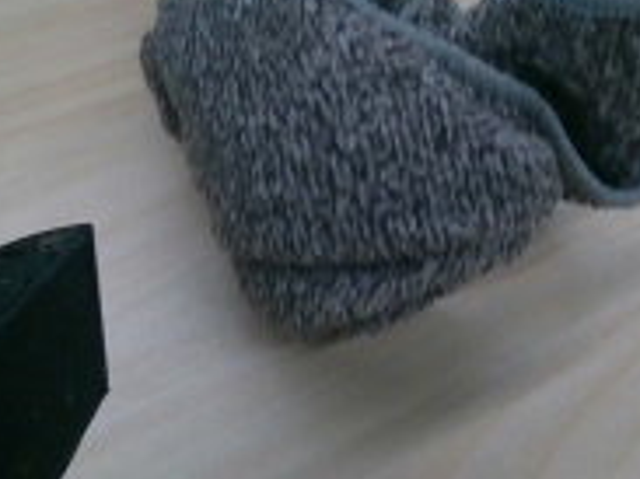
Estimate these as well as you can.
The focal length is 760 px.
Which is at a greater distance from the camera, the point at 225,417 or the point at 110,99?
point at 110,99

I'd like the distance from the camera to the cloth at pixel 379,141. (in cm) Leave out the unit.
14.3

For this image, determine the depth of the point at 431,47. (in cm) Leave out the unit.
14.5

Can you tell me which is farther away, the point at 568,103 or the point at 54,358?
point at 568,103

How far off is the point at 561,270 from whoever took this picture (cm)? Leave out the unit.
19.5

The point at 326,1 — depth (cm)? Leave out the unit.
14.8

How distant is the point at 326,1 from the cloth at pixel 379,141 (cm)? Leave out the unit.
3.0

